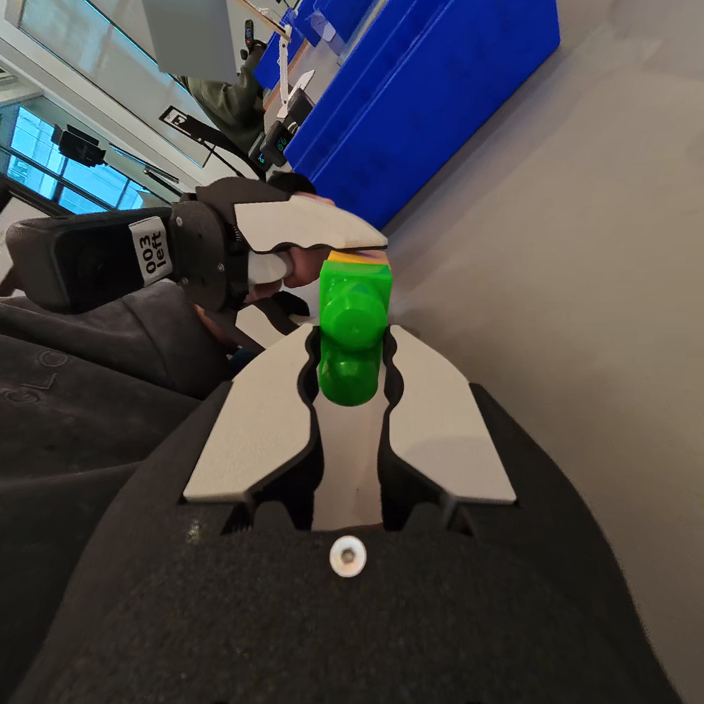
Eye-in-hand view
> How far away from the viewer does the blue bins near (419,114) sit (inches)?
11.0 inches.
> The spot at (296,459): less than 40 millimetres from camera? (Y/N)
N.
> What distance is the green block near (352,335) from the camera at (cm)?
12.1 centimetres.
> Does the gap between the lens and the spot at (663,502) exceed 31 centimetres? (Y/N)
N.
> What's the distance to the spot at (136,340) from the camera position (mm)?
376 millimetres.
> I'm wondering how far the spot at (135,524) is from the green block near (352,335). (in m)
0.086 metres.
